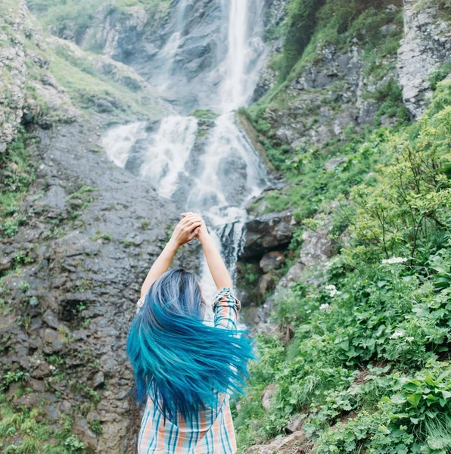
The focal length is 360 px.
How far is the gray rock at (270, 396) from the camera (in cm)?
483.6
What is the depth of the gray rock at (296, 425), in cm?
362.7
